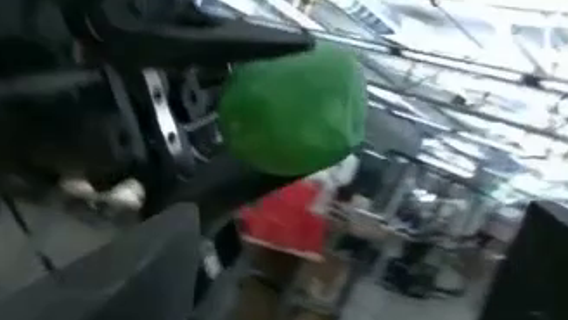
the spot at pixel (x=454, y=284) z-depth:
18.3 ft
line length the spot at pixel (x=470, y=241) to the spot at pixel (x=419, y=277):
2.0 ft
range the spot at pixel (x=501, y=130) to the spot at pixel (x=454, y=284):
5.2 ft
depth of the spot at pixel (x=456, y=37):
16.5 ft
